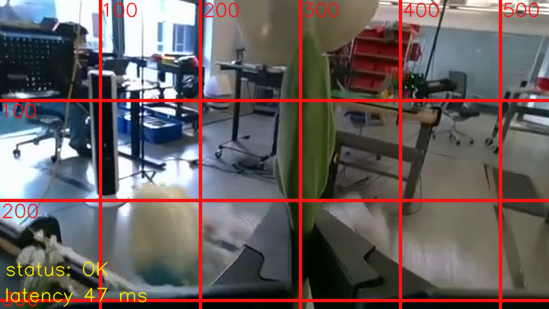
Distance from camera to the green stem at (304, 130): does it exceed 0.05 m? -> yes
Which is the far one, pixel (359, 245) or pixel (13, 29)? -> Pixel (13, 29) is the farther one.
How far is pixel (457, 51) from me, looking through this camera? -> It's roughly 4.90 m from the lens.
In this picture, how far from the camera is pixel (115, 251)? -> Around 2.09 m.
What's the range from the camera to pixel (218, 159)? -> 3.88 m.
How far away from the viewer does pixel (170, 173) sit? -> Somewhere near 3.36 m.
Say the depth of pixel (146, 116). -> Depth: 4.23 m.
